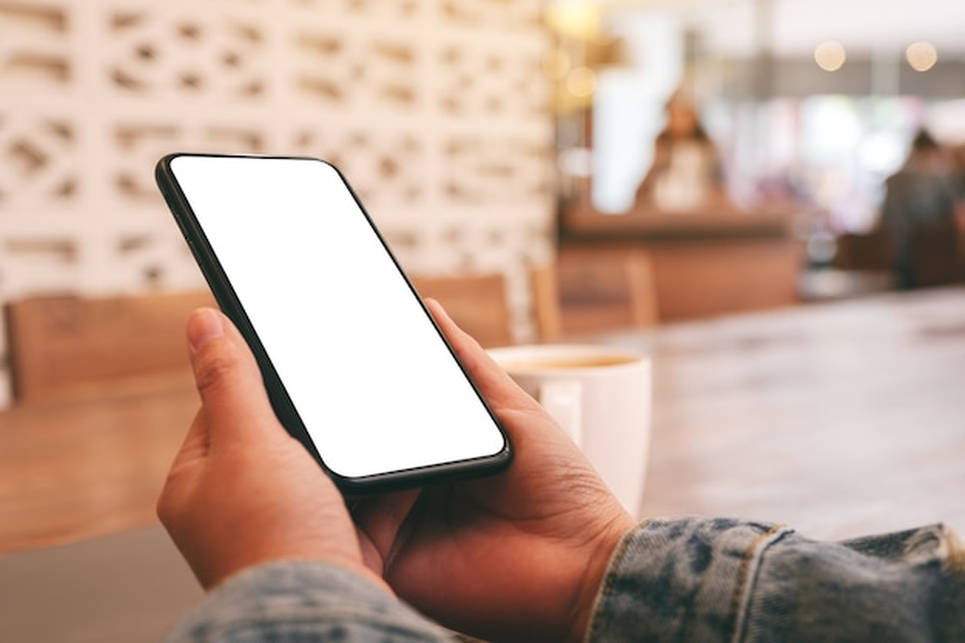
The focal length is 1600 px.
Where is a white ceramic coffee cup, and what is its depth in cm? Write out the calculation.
Location: (592, 404)
Edge pixels: (540, 344), (645, 475)
Span in pixels = sqrt((645 - 540)**2 + (475 - 344)**2) = 168 px
Physical span ~ 7.4 cm
Distance from the camera = focal length * physical span / span in pixels = 1600 * 7.4 / 168 = 70.5 cm
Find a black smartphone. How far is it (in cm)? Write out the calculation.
Location: (332, 321)
Edge pixels: (202, 154), (452, 475)
Span in pixels = sqrt((452 - 202)**2 + (475 - 154)**2) = 407 px
Physical span ~ 15.6 cm
Distance from the camera = focal length * physical span / span in pixels = 1600 * 15.6 / 407 = 61.3 cm
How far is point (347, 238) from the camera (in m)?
0.66
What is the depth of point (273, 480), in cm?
51.7
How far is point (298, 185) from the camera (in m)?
0.66
